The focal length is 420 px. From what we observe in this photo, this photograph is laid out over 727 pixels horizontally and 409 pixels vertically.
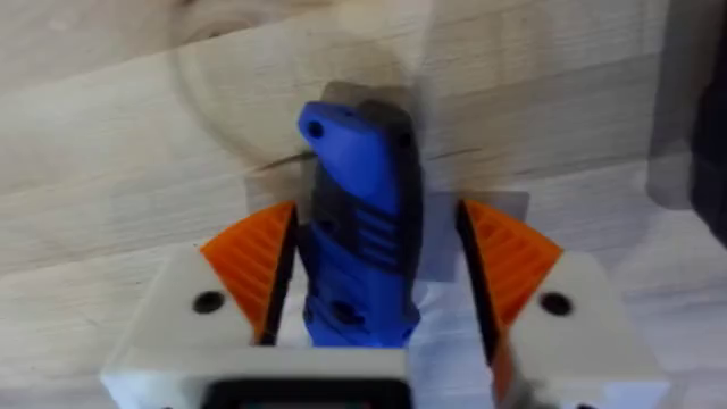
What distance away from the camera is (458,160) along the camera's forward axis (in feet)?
0.63

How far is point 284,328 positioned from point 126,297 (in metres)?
0.10

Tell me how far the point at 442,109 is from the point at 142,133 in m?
0.14

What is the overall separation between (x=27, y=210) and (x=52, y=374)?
0.13 metres

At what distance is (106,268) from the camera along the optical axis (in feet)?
0.79

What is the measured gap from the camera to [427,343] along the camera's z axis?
0.801 feet

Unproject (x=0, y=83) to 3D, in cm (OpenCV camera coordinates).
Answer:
(-17.2, -5.4, 19.4)

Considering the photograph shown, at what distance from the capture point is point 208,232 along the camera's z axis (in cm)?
22.2

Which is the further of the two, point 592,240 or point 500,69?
point 592,240

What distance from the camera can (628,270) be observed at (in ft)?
0.69

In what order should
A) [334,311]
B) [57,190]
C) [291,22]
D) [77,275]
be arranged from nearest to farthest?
[291,22] → [334,311] → [57,190] → [77,275]

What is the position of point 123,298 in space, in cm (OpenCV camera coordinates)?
(-14.7, 6.0, 24.8)

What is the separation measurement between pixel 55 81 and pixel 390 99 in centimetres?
15.4

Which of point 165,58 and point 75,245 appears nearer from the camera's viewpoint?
point 165,58

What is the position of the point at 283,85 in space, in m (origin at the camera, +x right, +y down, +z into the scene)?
(-0.037, -0.050, 0.183)

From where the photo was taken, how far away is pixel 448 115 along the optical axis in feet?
0.60

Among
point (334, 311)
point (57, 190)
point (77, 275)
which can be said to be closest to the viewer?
point (334, 311)

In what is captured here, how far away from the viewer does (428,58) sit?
172 millimetres

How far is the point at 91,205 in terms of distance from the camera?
0.722ft

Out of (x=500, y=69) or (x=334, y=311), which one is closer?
(x=500, y=69)

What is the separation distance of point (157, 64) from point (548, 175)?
0.598 feet

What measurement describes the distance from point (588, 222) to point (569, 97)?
0.207 feet

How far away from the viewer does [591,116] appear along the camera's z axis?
17.7 centimetres
